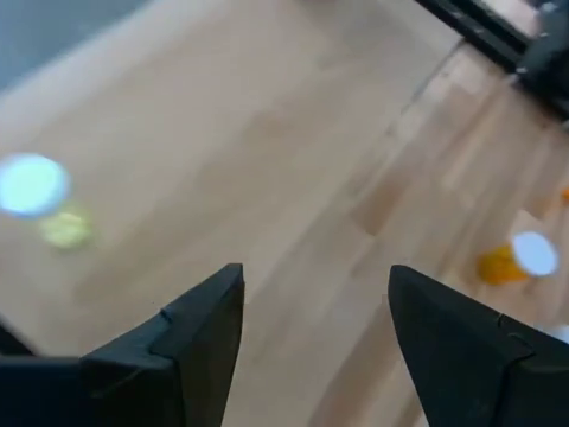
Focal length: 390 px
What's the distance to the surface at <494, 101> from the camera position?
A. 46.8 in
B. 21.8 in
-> B
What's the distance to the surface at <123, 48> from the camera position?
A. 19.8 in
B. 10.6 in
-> B
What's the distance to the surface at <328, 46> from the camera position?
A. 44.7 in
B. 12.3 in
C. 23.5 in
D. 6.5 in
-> B
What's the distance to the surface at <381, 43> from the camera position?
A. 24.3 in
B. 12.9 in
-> B
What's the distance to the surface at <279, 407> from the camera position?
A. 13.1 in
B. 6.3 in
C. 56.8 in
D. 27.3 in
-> A
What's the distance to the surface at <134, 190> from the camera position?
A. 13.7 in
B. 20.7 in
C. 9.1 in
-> C
